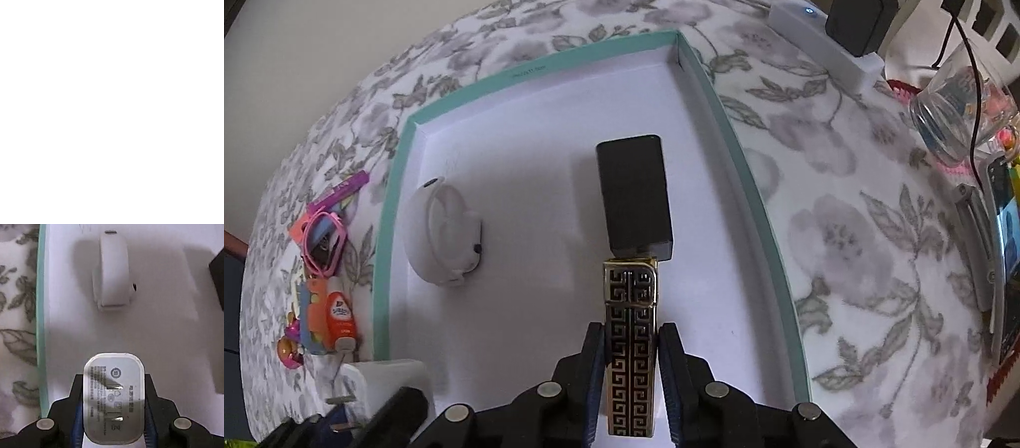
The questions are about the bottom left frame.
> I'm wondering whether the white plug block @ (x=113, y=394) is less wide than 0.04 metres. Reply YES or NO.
YES.
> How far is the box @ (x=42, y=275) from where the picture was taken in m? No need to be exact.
Looks like 0.17 metres.
